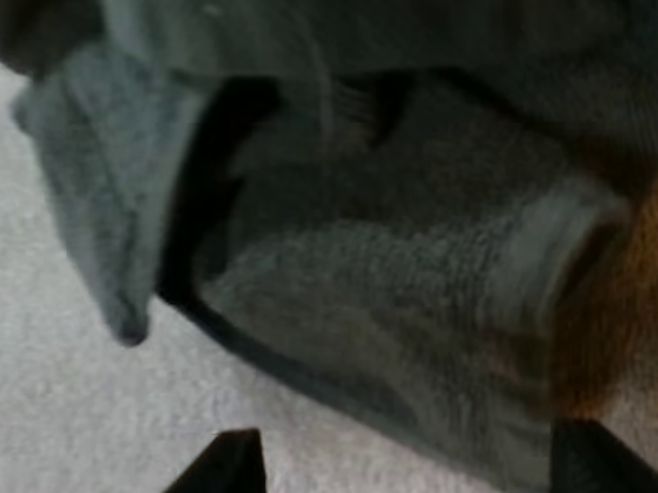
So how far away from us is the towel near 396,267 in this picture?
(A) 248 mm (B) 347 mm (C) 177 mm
C
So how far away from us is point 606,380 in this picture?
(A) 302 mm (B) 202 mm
B
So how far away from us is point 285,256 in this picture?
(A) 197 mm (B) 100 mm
A
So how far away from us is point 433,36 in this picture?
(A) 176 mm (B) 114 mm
A
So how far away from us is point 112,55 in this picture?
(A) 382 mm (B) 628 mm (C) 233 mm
C
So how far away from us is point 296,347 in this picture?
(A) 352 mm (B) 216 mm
B
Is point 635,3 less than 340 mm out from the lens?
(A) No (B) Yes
B
